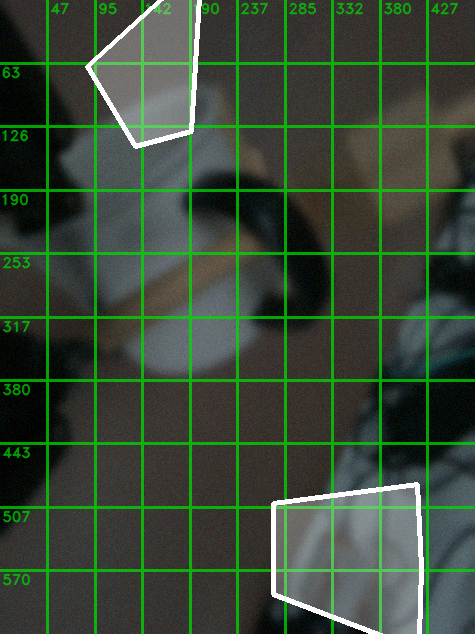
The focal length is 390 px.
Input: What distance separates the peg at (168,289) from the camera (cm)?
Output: The distance between the lens and the peg at (168,289) is 11.0 centimetres.
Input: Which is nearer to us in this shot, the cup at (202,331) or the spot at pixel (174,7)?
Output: The nearer to the camera, of the cup at (202,331) and the spot at pixel (174,7), is the cup at (202,331).
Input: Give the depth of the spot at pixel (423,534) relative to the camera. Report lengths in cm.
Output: The spot at pixel (423,534) sits 54.5 centimetres from the camera.
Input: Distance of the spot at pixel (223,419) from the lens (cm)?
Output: As far as I can tell, the spot at pixel (223,419) is 45.6 centimetres from the camera.
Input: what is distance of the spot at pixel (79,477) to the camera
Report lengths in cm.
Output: As far as I can tell, the spot at pixel (79,477) is 43.1 centimetres from the camera.
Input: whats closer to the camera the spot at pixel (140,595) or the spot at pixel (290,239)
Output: Between the spot at pixel (140,595) and the spot at pixel (290,239), the one more in the foreground is the spot at pixel (290,239).
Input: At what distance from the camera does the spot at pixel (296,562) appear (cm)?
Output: Measured from the camera, the spot at pixel (296,562) is 51.2 centimetres away.
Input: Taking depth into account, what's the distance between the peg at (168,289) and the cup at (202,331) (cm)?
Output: The peg at (168,289) and the cup at (202,331) sit about 3.8 centimetres from each other.
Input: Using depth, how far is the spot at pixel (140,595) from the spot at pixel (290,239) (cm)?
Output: The segment joining the spot at pixel (140,595) and the spot at pixel (290,239) has a length of 52.5 centimetres.
